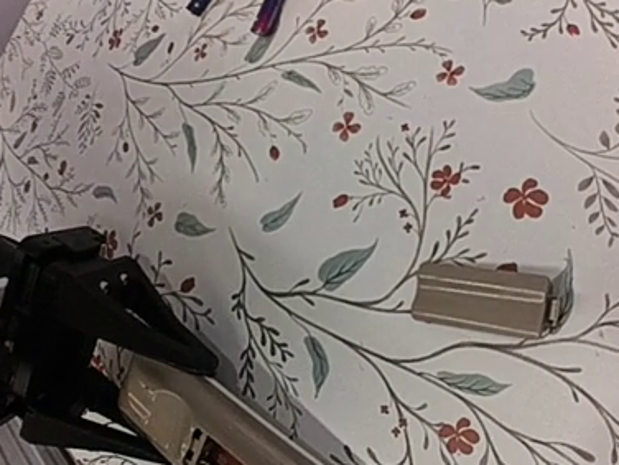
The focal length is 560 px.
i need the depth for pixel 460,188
8.8 inches

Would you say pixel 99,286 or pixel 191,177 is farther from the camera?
pixel 191,177

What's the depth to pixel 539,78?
8.4 inches

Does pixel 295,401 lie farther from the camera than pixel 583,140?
yes

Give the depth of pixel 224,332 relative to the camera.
10.9 inches

